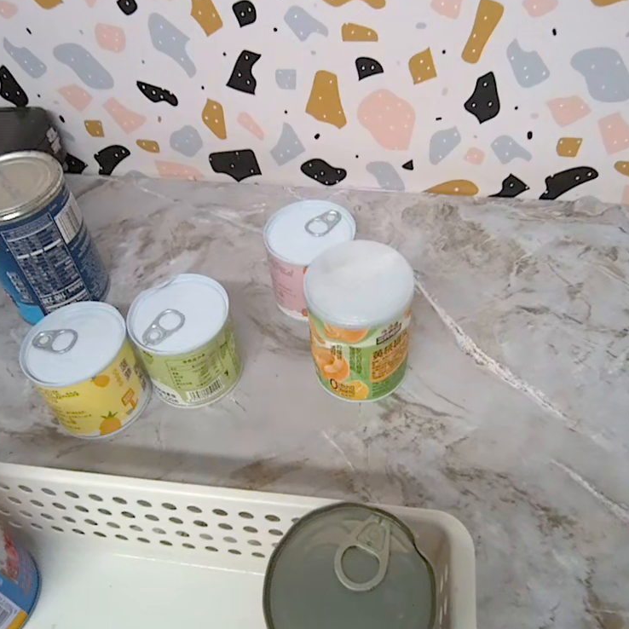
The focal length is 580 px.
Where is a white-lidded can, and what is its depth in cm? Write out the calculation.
Position in the image: (180, 326)
Opposite edges: (164, 281), (214, 401)
Size in pixels = √((214 − 164)² + (401 − 281)²) = 130 px
Actual size ≈ 9.4 cm
Distance from the camera = focal length × actual size ÷ size in pixels = 580 × 9.4 ÷ 130 = 41.9 cm
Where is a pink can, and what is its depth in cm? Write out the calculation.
Position in the image: (310, 226)
Opposite edges: (273, 293), (328, 201)
Size in pixels = √((328 − 273)² + (293 − 201)²) = 107 px
Actual size ≈ 8.5 cm
Distance from the camera = focal length × actual size ÷ size in pixels = 580 × 8.5 ÷ 107 = 46.1 cm
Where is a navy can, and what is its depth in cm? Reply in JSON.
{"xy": [15, 204], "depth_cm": 43.3}
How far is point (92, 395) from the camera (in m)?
0.40
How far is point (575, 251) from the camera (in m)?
0.52
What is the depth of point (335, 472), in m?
0.40
